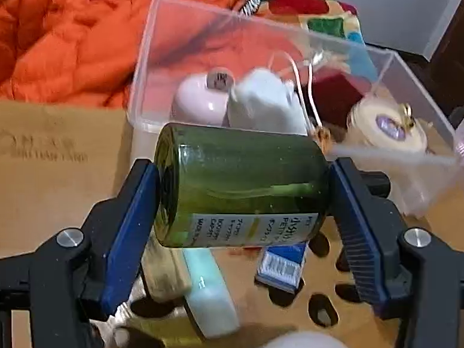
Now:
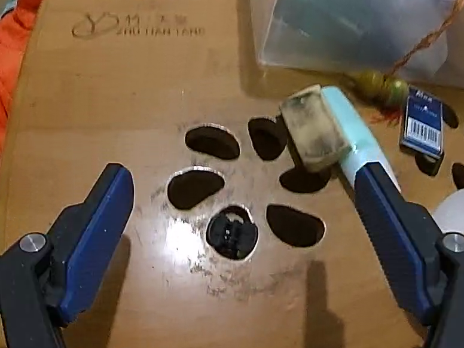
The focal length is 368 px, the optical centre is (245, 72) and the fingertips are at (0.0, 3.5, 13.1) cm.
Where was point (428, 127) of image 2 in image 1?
[287, 262]
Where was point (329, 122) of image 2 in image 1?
[173, 264]
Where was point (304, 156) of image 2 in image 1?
[150, 289]
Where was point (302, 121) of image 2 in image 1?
[152, 259]
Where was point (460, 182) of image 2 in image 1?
[318, 311]
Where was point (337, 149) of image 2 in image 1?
[177, 288]
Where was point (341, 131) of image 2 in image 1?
[183, 272]
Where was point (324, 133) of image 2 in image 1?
[168, 273]
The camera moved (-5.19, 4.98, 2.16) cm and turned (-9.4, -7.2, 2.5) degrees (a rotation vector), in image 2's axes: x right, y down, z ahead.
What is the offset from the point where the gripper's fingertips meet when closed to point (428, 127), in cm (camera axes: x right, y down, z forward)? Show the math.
In image 1: (287, 262)
Lens distortion: too large to triangulate
Estimated depth ≈ 20.1 cm
Right of the camera ≈ 11.0 cm
Down from the camera ≈ 3.3 cm
Offset = (right, down, depth) - fingertips = (11.0, 3.3, 20.1) - (0.0, 3.5, 13.1) = (11.0, -0.2, 7.0) cm
If I closed now, would that point be between the fingertips? no
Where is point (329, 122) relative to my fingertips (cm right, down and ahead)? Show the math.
In image 1: (173, 264)
Lens distortion: too large to triangulate
Estimated depth ≈ 17.3 cm
Right of the camera = (x - centre x) * depth / focal length = (329 - 245) * 17.3 / 368 = 3.9 cm
Down from the camera = (y - centre y) * depth / focal length = (122 - 72) * 17.3 / 368 = 2.4 cm
Offset = (right, down, depth) - fingertips = (3.9, 2.4, 17.3) - (0.0, 3.5, 13.1) = (3.9, -1.1, 4.2) cm
If I closed now, would that point be between the fingertips? no
